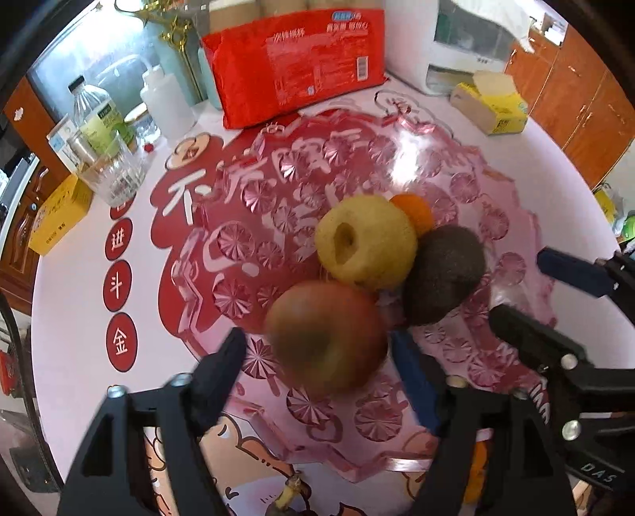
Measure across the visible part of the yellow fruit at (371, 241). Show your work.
Real size ≈ 6.9 cm
Endpoints: (317, 227), (415, 253)
Size in the image = √((415 - 317)² + (253 - 227)²) = 101 px
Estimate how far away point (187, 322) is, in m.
0.124
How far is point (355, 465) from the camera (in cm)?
9.3
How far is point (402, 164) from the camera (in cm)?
20.6
